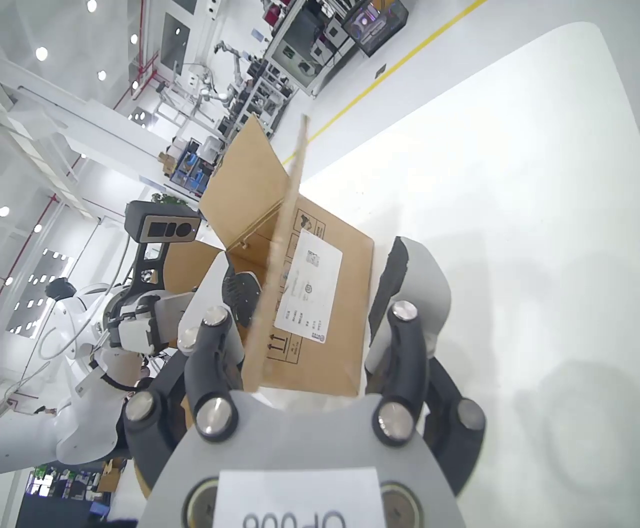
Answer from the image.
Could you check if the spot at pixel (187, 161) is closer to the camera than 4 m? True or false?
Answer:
false
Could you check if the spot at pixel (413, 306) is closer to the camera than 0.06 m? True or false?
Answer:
false
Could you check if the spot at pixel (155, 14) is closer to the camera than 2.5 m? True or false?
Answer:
false
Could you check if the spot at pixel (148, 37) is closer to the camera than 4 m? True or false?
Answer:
false
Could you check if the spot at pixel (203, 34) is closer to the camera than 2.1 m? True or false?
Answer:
false
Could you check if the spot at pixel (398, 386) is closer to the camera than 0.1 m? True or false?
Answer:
true
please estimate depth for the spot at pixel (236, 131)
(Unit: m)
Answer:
approximately 5.11 m
